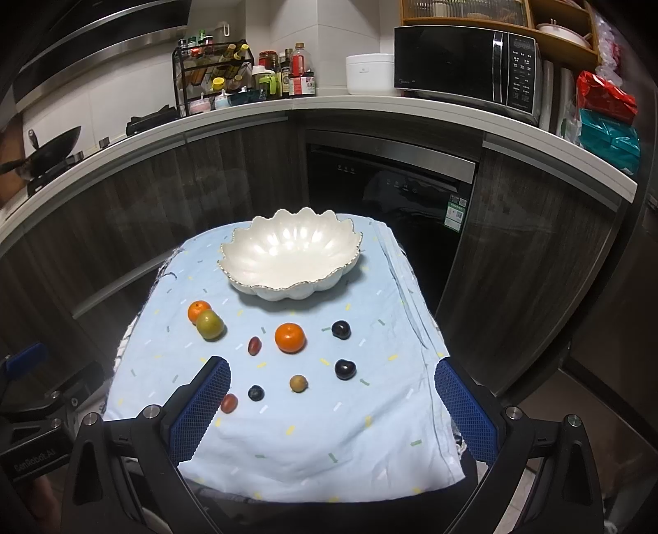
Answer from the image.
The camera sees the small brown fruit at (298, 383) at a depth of 31.3 cm.
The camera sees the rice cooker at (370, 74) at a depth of 67.1 cm.
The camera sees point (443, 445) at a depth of 22.9 cm.
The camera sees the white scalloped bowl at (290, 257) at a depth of 54.9 cm.
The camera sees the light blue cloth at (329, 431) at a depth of 27.0 cm.
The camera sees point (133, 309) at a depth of 67.9 cm.
